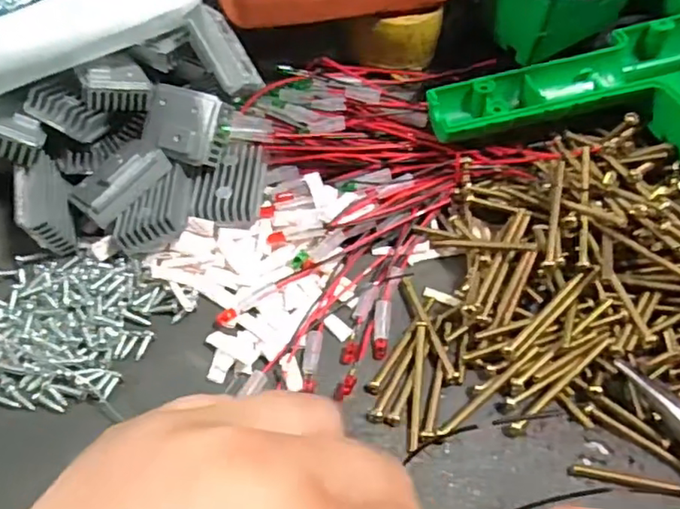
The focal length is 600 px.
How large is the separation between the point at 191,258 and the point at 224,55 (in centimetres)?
10.5

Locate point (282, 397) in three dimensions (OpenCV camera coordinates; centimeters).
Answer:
(-1.5, 3.6, 14.7)

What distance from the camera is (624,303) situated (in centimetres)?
26.5

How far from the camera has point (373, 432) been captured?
0.800 feet

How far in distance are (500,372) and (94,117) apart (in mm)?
219

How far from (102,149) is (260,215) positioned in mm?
89

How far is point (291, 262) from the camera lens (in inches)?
11.09

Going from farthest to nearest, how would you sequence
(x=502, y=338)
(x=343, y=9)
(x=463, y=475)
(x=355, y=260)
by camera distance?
(x=343, y=9), (x=355, y=260), (x=502, y=338), (x=463, y=475)

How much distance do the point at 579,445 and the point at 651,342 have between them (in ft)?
0.175

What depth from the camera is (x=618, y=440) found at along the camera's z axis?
0.250m

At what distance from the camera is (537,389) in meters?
0.250

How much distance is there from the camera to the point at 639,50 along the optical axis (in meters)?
0.332

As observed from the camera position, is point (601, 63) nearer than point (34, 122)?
No

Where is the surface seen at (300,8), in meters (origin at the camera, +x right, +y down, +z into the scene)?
(-0.022, -0.128, 0.320)

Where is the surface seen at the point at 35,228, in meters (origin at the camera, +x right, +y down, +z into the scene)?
(-0.137, -0.012, 0.258)

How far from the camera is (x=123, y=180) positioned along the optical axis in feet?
0.887

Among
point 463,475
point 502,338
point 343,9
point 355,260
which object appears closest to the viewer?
point 463,475

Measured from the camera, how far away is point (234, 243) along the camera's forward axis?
282mm

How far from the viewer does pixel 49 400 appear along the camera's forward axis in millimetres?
235

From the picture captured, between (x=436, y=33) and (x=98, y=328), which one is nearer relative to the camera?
(x=98, y=328)

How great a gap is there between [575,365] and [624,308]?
3.3cm

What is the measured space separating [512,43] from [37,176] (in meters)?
0.265

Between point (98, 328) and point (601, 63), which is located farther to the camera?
point (601, 63)
